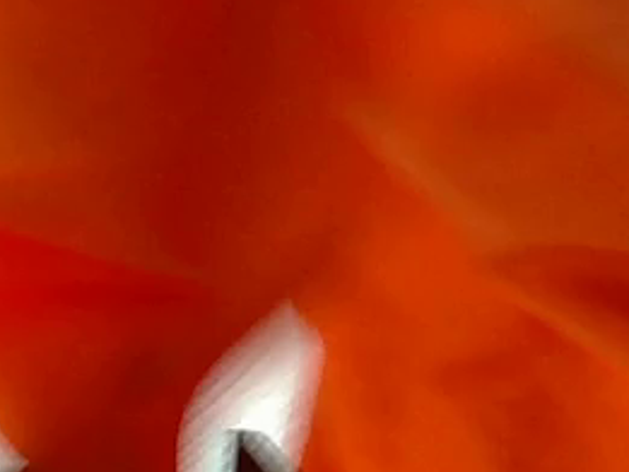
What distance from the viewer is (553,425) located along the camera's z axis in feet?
0.945

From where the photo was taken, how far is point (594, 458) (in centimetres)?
29.5

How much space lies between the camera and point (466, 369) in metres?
0.278

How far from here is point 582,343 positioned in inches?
11.33

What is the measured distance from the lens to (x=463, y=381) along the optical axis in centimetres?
27.8

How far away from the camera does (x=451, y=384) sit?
27.8 centimetres

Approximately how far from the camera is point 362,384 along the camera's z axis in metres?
0.277
